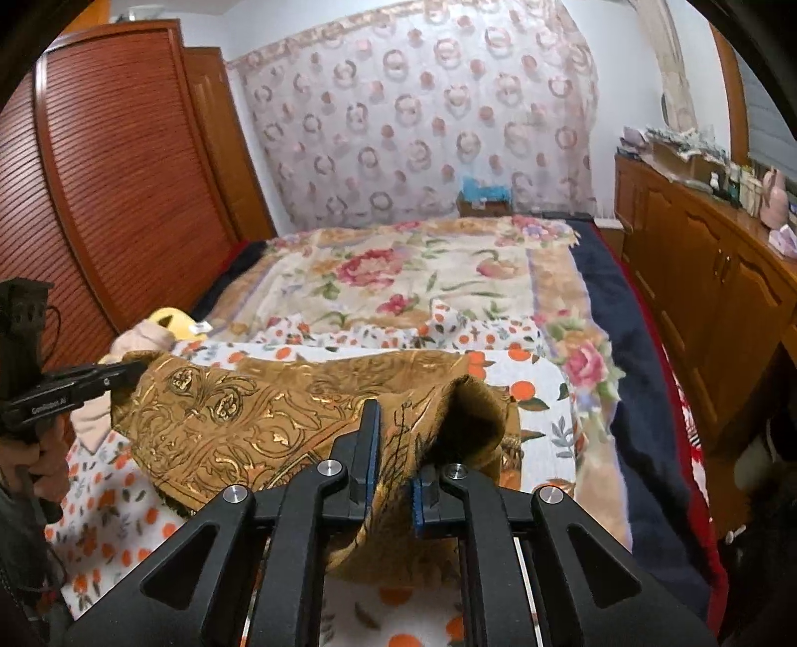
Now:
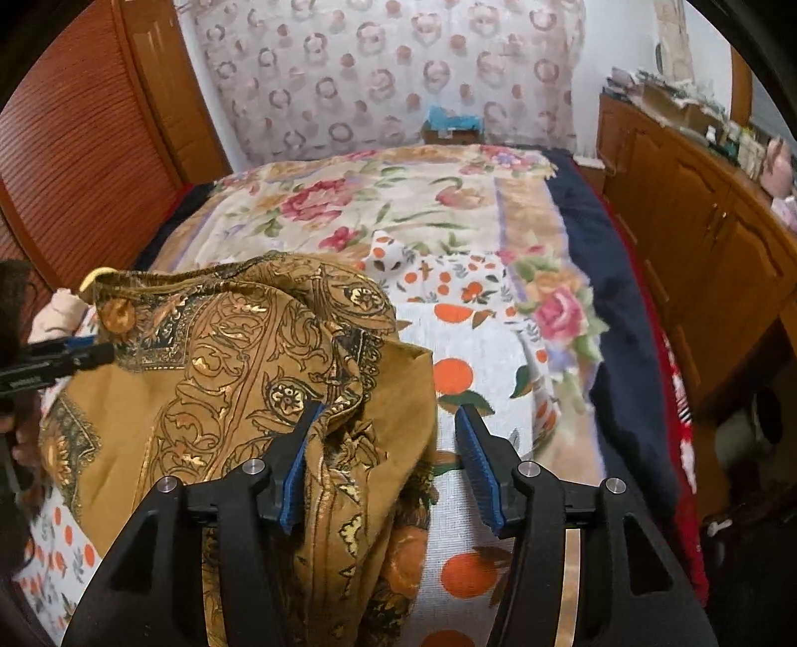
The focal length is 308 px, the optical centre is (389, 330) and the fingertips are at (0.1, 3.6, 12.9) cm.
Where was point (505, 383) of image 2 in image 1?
[554, 392]
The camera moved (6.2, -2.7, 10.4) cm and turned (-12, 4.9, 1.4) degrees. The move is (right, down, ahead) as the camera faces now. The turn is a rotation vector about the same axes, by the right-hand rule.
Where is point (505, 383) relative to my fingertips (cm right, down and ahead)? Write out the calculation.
Same point in image 1: (554, 392)
Lens distortion: too large to triangulate
Depth: about 13.8 cm
Right of the camera: about 5.5 cm
Down from the camera: about 2.5 cm
Offset = (right, down, depth) - fingertips = (5.5, 2.5, 13.8) - (0.1, 3.6, 12.9) = (5.4, -1.1, 0.9) cm
Would closing now pinch that exact spot? no
